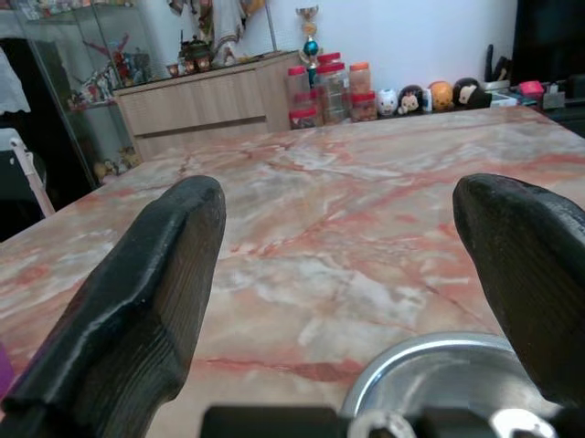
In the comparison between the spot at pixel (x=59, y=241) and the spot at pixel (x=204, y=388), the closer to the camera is the spot at pixel (x=204, y=388).
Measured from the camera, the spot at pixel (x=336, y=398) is 23 centimeters away.
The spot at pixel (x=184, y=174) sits 76 centimeters from the camera.
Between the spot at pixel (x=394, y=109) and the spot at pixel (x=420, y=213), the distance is 130 centimeters.
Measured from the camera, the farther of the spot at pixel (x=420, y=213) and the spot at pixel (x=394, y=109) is the spot at pixel (x=394, y=109).
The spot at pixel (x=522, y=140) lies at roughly 59 centimeters from the camera.
